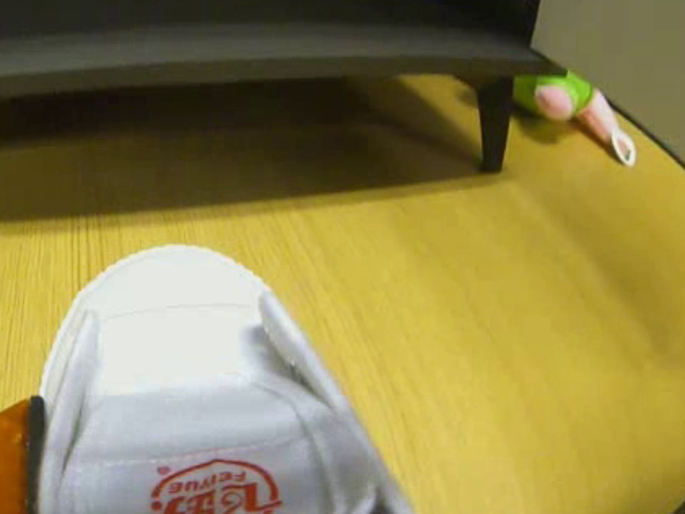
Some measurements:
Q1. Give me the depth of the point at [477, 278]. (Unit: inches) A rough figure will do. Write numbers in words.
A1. Fourteen inches.

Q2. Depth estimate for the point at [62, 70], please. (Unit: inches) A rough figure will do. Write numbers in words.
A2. Eight inches.

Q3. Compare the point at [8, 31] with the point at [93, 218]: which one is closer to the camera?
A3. The point at [8, 31].

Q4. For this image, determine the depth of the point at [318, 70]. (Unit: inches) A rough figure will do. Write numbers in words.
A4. Eleven inches.

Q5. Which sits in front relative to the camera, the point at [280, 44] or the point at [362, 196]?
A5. The point at [280, 44].

